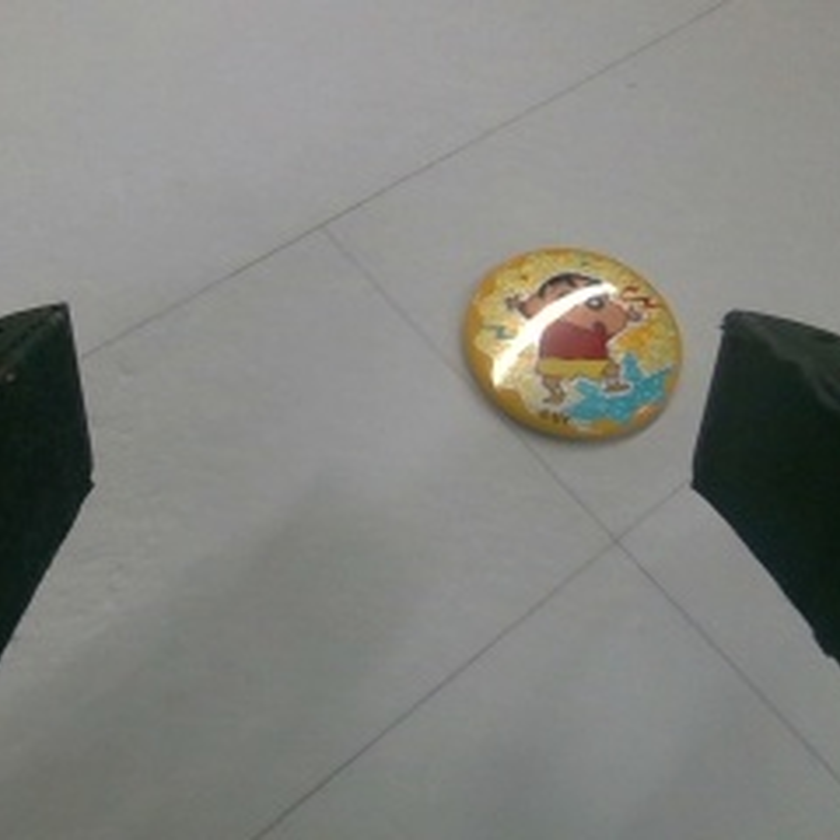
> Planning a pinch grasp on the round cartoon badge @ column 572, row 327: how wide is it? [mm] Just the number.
43
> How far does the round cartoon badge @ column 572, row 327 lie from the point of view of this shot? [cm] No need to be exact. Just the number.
15
